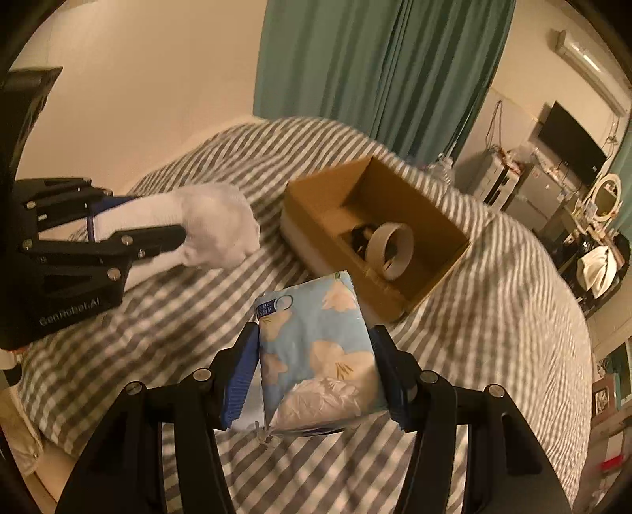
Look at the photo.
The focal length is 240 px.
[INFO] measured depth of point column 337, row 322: 10.4 cm
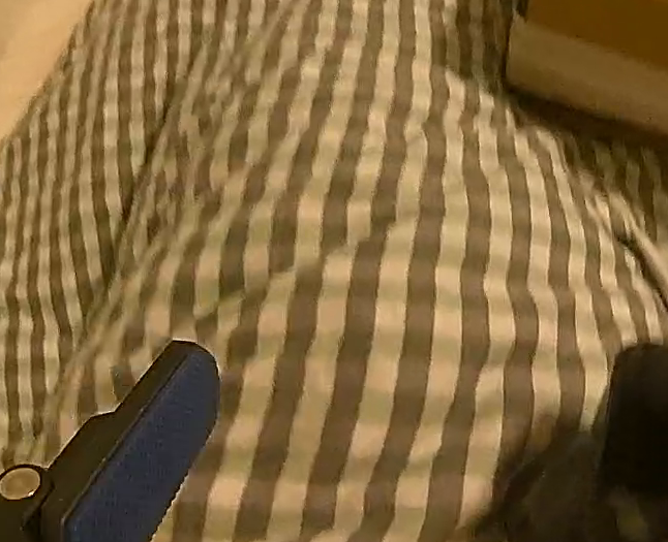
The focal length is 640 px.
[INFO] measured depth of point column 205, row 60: 37.3 cm
